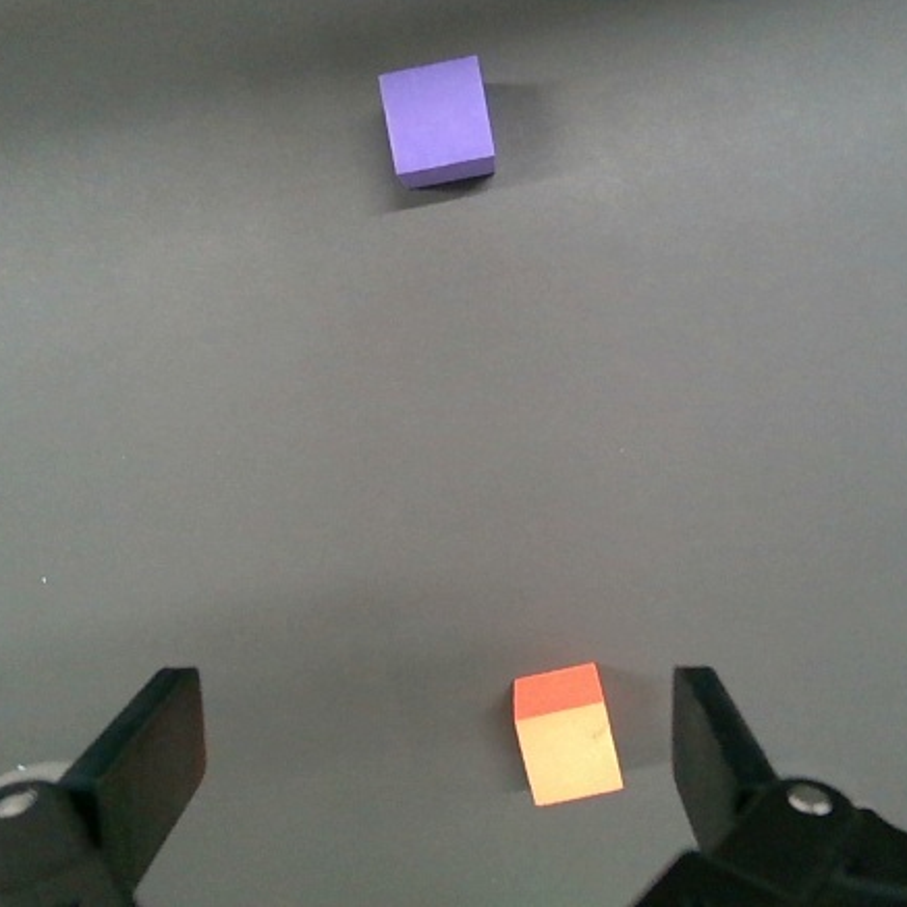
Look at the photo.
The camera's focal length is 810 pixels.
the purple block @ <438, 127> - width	6.0 cm.
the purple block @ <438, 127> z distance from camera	49.2 cm.
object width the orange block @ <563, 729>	6.0 cm.
